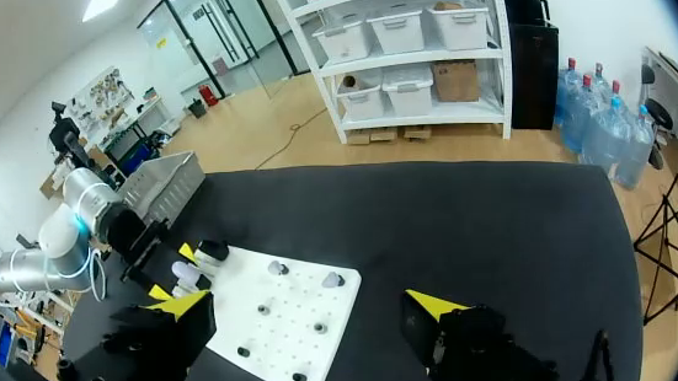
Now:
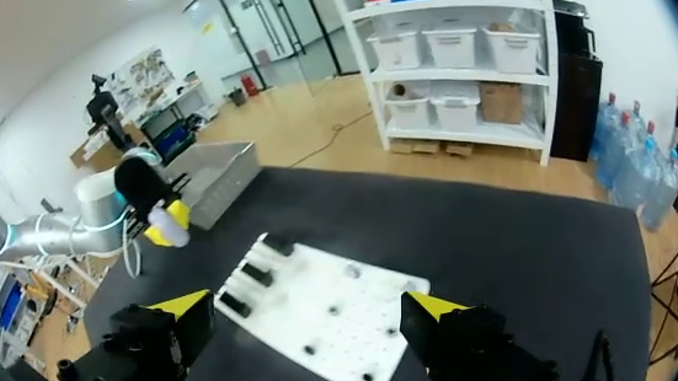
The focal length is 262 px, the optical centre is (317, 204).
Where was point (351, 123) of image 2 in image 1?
[308, 121]
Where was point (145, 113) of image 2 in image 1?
[108, 135]
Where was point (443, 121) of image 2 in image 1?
[397, 107]
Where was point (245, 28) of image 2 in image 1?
[199, 39]
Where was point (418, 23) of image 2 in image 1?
[364, 13]
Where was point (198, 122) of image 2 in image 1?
[161, 138]
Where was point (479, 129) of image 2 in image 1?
[435, 110]
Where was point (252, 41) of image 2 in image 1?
[207, 50]
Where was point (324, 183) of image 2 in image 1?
[260, 183]
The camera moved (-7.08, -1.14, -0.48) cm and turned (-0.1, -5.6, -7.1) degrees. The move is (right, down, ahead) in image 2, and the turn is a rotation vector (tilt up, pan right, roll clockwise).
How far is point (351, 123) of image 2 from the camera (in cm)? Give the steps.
Match in image 1: (308, 121)
Lens distortion: small
Without the rotation = (308, 121) rotated by (0.1, 5.6, 7.1) degrees = (344, 121)
Shift in x = 344 − 351 = -7 px, too small to triangulate
Depth ≈ 229.2 cm
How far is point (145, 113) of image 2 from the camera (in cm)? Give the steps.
Match in image 1: (108, 135)
Lens distortion: too large to triangulate
Depth ≈ 331.3 cm
